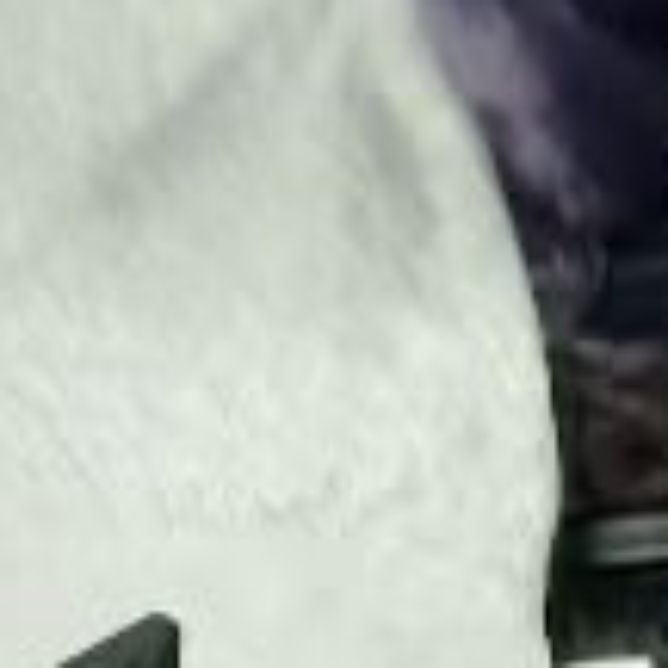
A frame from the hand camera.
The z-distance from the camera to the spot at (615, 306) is 26.8 cm.
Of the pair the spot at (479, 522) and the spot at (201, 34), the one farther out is the spot at (479, 522).
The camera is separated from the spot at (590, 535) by 31.3 cm.
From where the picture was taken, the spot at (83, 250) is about 28.7 cm away.
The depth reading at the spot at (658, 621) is 32.8 cm.
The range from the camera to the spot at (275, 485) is 31.4 cm.
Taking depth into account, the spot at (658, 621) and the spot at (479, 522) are 5.7 cm apart.
